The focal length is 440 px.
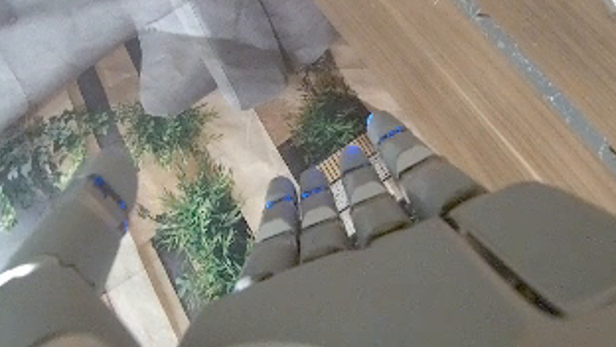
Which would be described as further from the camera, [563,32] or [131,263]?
[131,263]

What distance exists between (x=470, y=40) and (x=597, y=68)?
102 millimetres

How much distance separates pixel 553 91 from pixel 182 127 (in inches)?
16.52

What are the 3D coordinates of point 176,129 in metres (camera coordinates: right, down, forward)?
(-0.165, -0.053, 0.555)

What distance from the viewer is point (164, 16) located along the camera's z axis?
2.081 ft

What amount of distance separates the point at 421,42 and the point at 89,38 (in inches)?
19.49

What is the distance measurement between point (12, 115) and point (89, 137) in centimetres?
15.8

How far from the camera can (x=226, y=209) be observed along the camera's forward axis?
536 mm

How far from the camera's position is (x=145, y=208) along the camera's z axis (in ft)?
1.802

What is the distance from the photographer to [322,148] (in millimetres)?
539

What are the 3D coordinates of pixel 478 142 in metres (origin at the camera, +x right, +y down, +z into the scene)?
(0.162, -0.028, 0.418)

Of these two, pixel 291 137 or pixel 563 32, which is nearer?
pixel 563 32

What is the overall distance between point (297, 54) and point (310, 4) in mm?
70

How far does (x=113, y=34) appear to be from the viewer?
63.7 cm

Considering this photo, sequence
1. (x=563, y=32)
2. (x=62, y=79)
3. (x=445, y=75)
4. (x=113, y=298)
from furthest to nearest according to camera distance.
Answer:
(x=62, y=79), (x=113, y=298), (x=445, y=75), (x=563, y=32)

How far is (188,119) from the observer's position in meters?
0.557

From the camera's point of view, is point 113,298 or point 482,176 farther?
point 113,298

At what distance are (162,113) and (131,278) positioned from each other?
0.623 ft

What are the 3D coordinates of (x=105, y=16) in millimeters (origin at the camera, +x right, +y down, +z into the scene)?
(-296, -212, 635)

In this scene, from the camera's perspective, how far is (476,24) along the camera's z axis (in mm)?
299

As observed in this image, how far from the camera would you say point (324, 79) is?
56.6 centimetres

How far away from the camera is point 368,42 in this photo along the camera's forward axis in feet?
1.654

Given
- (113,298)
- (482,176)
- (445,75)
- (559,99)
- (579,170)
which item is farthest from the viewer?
(113,298)
